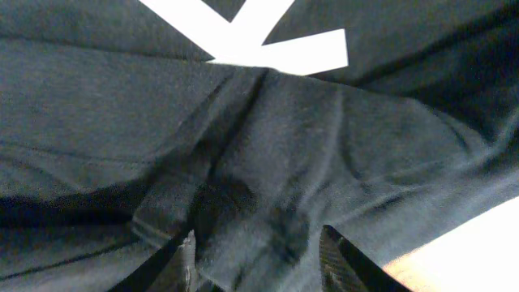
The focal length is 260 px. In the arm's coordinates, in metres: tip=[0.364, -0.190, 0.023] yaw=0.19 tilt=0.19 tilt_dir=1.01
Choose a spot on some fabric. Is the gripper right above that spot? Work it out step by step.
Fabric: at (251, 154)
Going straight down, the gripper lands at: (250, 200)
Error right in the picture ≈ 0.000 m
Error up in the picture ≈ 0.022 m
Picture right, in the arm's axes = (cos(yaw), sin(yaw)) = (cos(0.19), sin(0.19)) = (0.982, 0.189)
Picture up, in the arm's axes = (-sin(yaw), cos(yaw)) = (-0.189, 0.982)
Move = error right × picture right + error up × picture up = 0.000 × (0.982, 0.189) + 0.022 × (-0.189, 0.982) = (-0.004, 0.022) m
Goal = tip + move = (0.364, -0.190) + (-0.004, 0.022) = (0.360, -0.168) m
Length of the move = √((-0.004)² + 0.022²) = 0.022 m
Lined up (within 0.02 m)? 0.022 ≥ 0.02, so no
